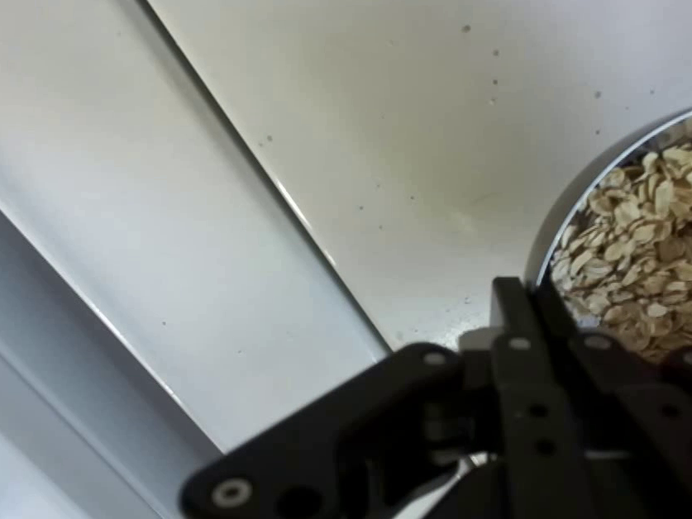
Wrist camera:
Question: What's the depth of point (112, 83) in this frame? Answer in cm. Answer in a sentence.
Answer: The distance from the camera to point (112, 83) is 22.4 centimeters.

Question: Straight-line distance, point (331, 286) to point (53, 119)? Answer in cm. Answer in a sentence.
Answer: Between point (331, 286) and point (53, 119), the distance is 11.7 centimeters.

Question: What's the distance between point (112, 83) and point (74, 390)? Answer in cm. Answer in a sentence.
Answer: The segment joining point (112, 83) and point (74, 390) has a length of 14.5 centimeters.

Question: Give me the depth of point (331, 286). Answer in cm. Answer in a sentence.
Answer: The camera is separated from point (331, 286) by 25.1 centimeters.

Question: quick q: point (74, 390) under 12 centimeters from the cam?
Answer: nope

